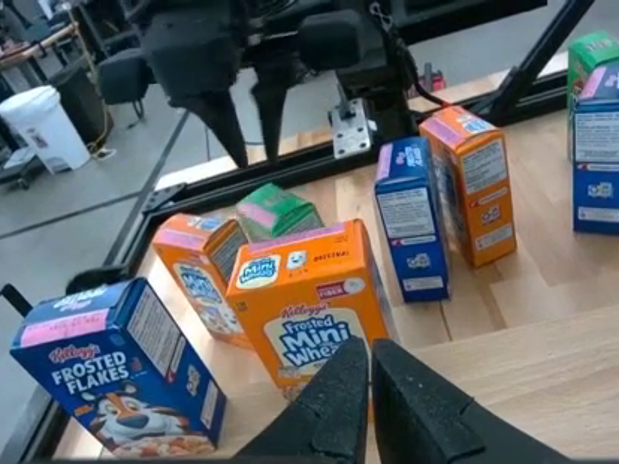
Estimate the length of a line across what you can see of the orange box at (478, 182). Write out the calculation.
Actual span ≈ 13.6 cm
Edge pixels: (453, 107), (502, 254)
Apparent span = sqrt((502 - 453)^2 + (254 - 107)^2) = 155 px
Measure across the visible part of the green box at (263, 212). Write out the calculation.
Actual span ≈ 6.0 cm
Edge pixels: (238, 218), (309, 202)
Apparent span = sqrt((309 - 238)^2 + (218 - 202)^2) = 73 px
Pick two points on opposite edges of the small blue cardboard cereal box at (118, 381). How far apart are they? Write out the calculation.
Actual span ≈ 8.1 cm
Edge pixels: (72, 415), (184, 336)
Apparent span = sqrt((184 - 72)^2 + (415 - 336)^2) = 137 px
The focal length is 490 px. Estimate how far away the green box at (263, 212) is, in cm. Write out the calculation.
Distance from the camera = focal length * actual span / apparent span = 490 * 6.0 / 73 = 40.3 cm
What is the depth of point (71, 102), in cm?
379.4
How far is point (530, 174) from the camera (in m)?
0.525
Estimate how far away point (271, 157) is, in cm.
38.6
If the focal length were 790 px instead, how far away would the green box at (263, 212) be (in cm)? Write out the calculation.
Distance from the camera = focal length * actual span / apparent span = 790 * 6.0 / 73 = 64.9 cm
